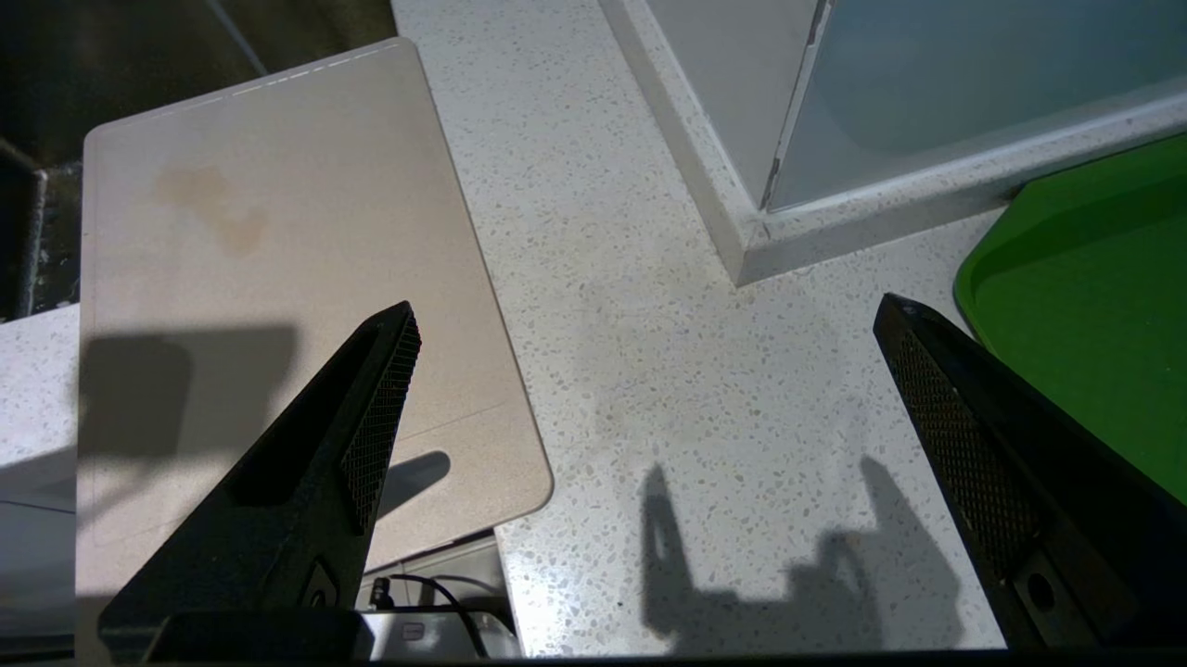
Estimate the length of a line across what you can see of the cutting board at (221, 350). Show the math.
Real size ≈ 25.3 cm
Edge pixels: (78, 393), (486, 272)
Size in pixels = √((486 − 78)² + (393 − 272)²) = 426 px
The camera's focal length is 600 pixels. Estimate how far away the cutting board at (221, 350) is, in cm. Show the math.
Depth = focal length × real size ÷ size in pixels = 600 × 25.3 ÷ 426 = 35.6 cm
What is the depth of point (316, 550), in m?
0.073
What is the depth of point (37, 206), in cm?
72.8
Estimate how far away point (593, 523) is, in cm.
30.4
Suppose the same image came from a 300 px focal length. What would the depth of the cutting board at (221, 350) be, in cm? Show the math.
Depth = focal length × real size ÷ size in pixels = 300 × 25.3 ÷ 426 = 17.8 cm
